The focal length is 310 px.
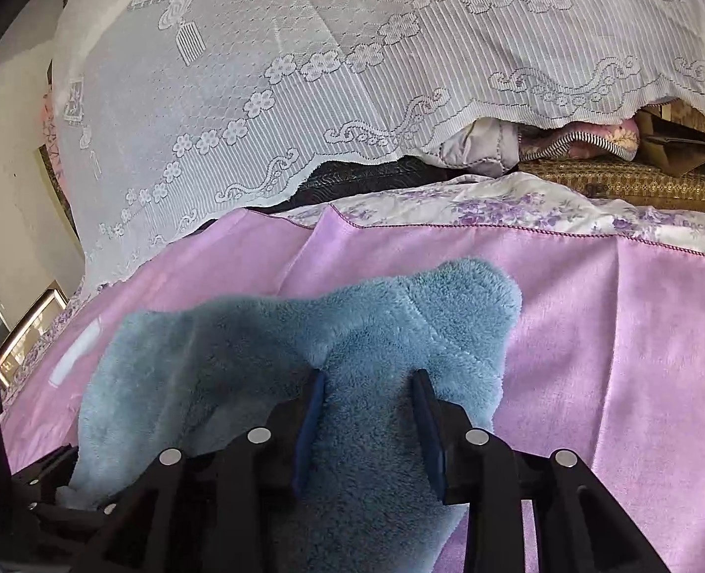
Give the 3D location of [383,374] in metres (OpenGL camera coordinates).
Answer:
(0.011, -0.031, -0.104)

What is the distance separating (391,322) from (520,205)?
167mm

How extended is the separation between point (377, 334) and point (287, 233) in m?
0.26

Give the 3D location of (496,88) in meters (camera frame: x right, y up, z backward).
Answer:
(0.144, 0.208, -0.241)

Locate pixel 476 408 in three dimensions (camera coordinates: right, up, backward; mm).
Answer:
(44, -44, -96)

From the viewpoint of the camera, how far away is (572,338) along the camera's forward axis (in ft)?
0.40

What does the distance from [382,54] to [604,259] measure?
316 mm

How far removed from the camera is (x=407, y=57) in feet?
0.88

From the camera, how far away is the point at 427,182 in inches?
14.38

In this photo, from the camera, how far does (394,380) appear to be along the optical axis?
10.3 cm

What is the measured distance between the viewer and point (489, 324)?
0.396 ft

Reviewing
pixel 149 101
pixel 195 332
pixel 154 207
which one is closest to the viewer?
pixel 195 332

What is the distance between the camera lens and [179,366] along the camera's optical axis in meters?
0.12

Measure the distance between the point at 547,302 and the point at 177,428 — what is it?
0.19 m

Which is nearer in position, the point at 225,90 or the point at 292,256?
the point at 292,256

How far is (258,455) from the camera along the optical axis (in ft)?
0.21

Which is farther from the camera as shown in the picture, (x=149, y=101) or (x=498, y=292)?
(x=149, y=101)

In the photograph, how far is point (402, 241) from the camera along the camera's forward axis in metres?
0.23

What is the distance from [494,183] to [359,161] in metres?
0.18

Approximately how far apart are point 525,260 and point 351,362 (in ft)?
0.41

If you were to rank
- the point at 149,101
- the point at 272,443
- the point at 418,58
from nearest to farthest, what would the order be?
the point at 272,443, the point at 418,58, the point at 149,101

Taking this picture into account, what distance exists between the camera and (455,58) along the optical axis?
0.24 meters

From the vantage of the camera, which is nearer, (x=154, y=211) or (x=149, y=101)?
(x=149, y=101)
